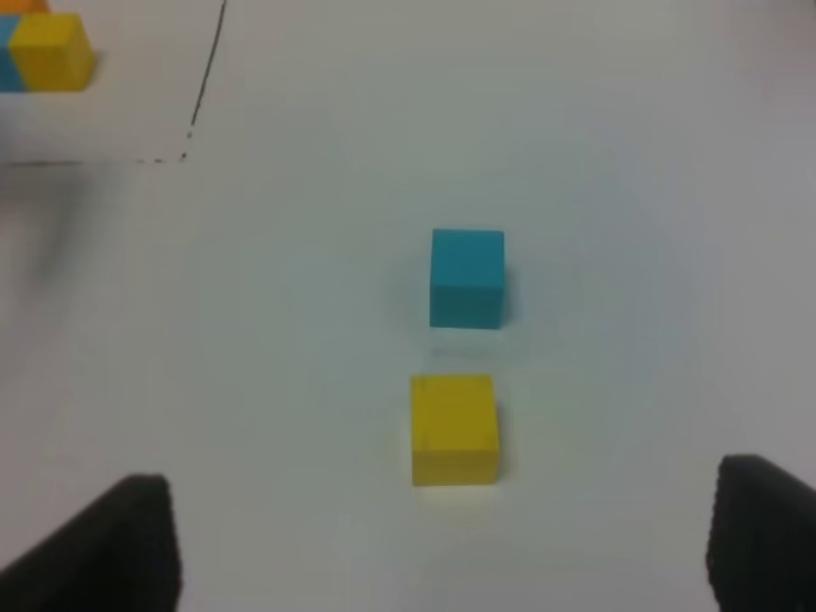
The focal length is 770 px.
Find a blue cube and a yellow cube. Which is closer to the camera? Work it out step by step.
Blue cube: at (466, 278), depth: about 40.8 cm
Yellow cube: at (455, 429), depth: about 35.8 cm
Depths: 35.8 < 40.8
Answer: yellow cube
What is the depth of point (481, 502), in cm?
36.8
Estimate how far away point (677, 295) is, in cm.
44.2
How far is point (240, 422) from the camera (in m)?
0.402
